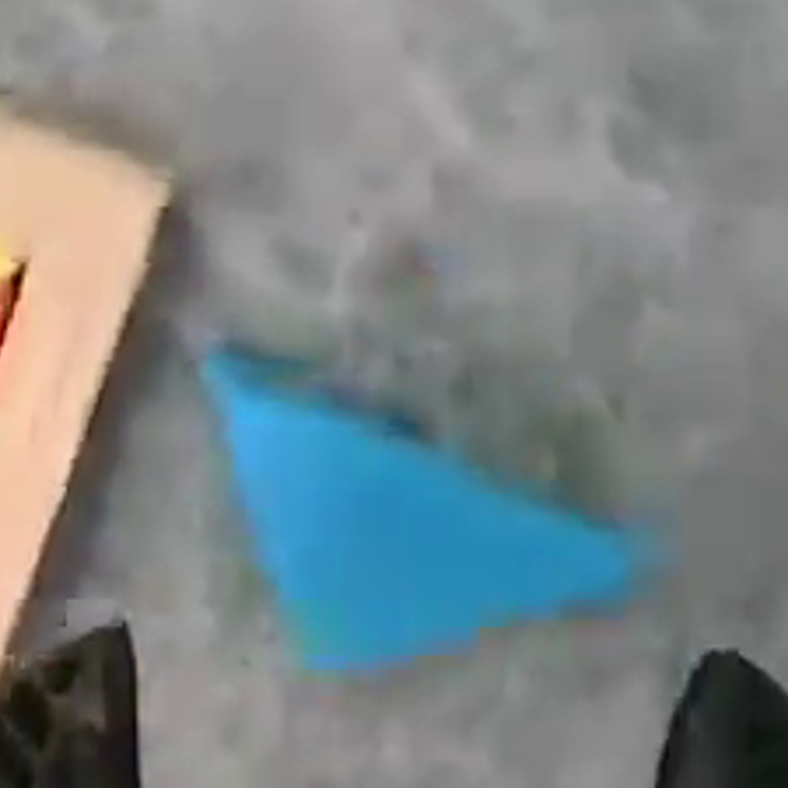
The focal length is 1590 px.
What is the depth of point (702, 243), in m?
0.15
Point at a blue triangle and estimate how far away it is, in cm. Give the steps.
Pixel: (404, 534)
Endpoints: (319, 668), (434, 443)
Span in the image = √((434 - 319)² + (668 - 443)²) = 253 px
Real span ≈ 2.5 cm
Distance = focal length · real span / span in the image = 1590 · 2.5 / 253 = 15.7 cm
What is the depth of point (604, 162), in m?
0.15
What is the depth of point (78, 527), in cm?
15.7
